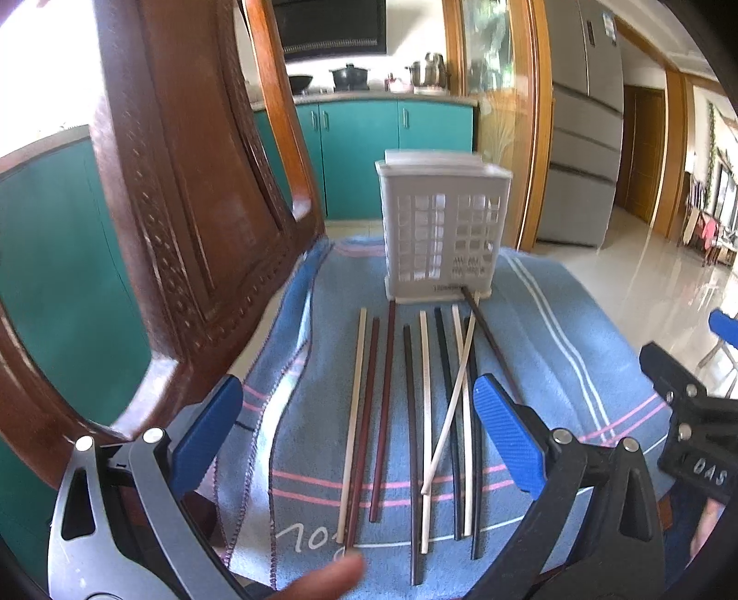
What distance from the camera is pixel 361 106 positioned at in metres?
1.252

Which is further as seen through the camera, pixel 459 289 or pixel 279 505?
pixel 459 289

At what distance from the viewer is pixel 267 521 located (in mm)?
138

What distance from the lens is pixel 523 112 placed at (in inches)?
31.10

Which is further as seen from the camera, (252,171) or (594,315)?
(594,315)

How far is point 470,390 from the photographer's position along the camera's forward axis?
22.7 centimetres

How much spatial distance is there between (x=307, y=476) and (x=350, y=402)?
0.245ft

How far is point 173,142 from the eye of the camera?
0.450 feet

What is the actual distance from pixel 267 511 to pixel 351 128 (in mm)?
1580

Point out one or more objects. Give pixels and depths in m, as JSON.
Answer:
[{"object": "blue cloth", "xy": [553, 323], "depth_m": 0.278}, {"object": "chopsticks", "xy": [412, 415], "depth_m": 0.215}, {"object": "basket", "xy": [442, 231], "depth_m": 0.287}]

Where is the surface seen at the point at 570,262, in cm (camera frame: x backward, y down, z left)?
(-130.4, -20.6, -125.2)

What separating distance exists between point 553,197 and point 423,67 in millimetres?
1146

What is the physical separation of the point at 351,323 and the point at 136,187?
24.3 cm

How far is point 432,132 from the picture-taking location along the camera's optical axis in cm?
131.7

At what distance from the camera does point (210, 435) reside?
0.079m

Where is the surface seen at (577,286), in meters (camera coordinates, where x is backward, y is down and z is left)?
(-0.319, -0.016, -0.320)

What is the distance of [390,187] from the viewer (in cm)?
26.1

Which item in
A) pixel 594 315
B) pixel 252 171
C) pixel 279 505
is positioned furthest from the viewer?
pixel 594 315
